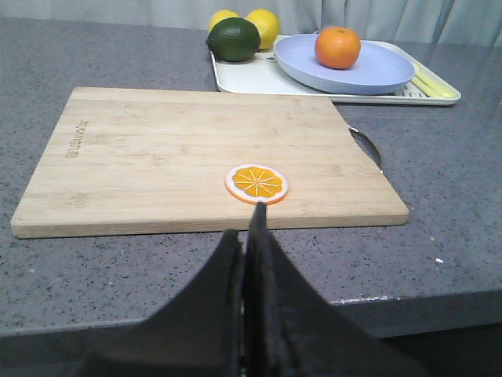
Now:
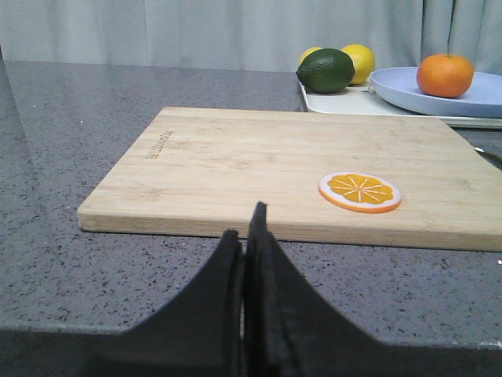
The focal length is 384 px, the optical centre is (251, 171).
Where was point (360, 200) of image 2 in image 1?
[257, 194]
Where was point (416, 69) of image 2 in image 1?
[315, 38]
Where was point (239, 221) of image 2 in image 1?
[159, 221]
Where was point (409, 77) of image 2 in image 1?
[309, 44]
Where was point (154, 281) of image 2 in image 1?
[92, 281]
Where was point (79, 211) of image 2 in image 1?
[13, 223]
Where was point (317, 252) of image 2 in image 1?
hidden
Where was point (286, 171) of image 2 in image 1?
[198, 165]
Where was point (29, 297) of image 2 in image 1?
out of view
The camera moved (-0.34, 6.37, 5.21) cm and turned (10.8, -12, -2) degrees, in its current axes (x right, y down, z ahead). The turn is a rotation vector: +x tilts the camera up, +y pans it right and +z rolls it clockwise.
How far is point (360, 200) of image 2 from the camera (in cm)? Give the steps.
In image 1: (257, 194)
Lens distortion: small
Corrected for the turn = (257, 194) rotated by (-10.8, 12, 2) degrees = (338, 272)
Disparity in y = 272 − 200 = 72 px
Pixels from centre = 272 − 171 = 101 px
Depth = (focal length × move down − pixels from centre × move ahead) ÷ disparity = (384 × 6.37 − 101 × 5.21) ÷ 72 = (2446.08 − 526.21) ÷ 72 = 1919.87 ÷ 72 = 26.7 cm
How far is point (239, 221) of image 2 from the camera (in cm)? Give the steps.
In image 1: (159, 221)
Lens distortion: small
Corrected for the turn = (159, 221) rotated by (-10.8, 12, 2) degrees = (236, 293)
Disparity in y = 293 − 221 = 72 px
Pixels from centre = 293 − 171 = 122 px
Depth = (focal length × move down − pixels from centre × move ahead) ÷ disparity = (384 × 6.37 − 122 × 5.21) ÷ 72 = (2446.08 − 635.62) ÷ 72 = 1810.46 ÷ 72 = 25.1 cm
